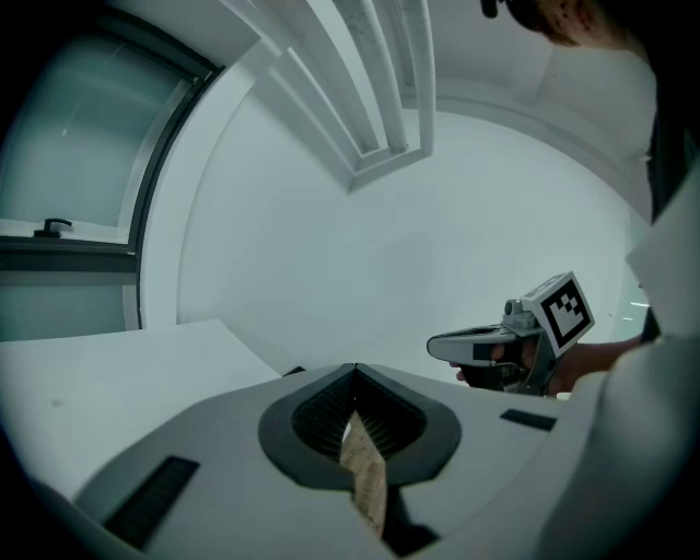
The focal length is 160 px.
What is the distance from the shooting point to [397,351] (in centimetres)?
97.4

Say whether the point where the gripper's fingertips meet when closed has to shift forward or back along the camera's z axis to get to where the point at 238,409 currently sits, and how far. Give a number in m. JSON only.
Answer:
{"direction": "back", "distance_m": 0.057}

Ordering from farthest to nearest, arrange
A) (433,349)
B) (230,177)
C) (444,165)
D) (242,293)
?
(444,165) → (242,293) → (230,177) → (433,349)

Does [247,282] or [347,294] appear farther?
[347,294]

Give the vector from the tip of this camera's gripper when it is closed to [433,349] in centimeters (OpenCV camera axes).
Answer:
(9.1, 3.0, 6.9)

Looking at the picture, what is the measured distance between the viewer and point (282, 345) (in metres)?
1.011

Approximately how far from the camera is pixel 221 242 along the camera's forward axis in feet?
1.627

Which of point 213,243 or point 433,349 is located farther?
point 213,243

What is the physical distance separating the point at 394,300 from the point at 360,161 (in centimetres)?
103.6

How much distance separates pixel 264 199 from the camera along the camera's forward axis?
1.926ft

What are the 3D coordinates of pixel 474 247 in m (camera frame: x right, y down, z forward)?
(0.703, -0.188, 0.812)

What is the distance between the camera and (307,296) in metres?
1.106

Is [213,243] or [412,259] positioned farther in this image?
[412,259]

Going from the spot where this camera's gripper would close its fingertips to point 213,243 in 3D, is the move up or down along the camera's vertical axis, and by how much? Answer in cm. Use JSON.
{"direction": "up", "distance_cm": 18.3}

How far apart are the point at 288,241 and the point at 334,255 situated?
0.405m

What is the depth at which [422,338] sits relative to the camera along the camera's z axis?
0.920 m

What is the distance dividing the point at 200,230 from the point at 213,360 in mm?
405

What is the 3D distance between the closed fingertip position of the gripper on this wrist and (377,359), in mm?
1037

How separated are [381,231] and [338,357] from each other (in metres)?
0.922

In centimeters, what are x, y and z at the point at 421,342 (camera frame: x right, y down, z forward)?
(42.5, 37.9, 92.2)

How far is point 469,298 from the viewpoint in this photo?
822mm

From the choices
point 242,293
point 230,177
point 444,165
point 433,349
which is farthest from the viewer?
point 444,165

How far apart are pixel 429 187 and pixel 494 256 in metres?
0.573

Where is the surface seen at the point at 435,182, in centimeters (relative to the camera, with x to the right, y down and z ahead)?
(53.2, -62.2, 88.5)

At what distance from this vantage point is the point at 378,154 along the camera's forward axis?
1023mm

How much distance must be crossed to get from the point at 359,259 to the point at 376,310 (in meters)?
0.346

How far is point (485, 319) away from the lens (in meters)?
0.783
